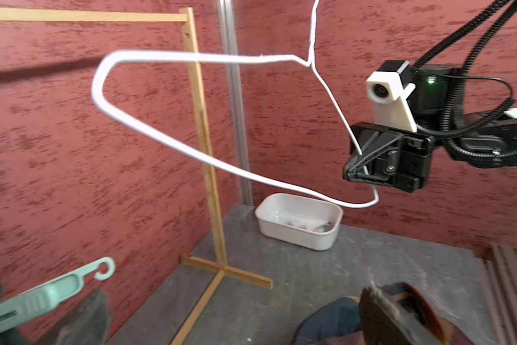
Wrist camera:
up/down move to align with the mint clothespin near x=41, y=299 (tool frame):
down: 0.051 m
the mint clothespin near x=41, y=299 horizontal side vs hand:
left
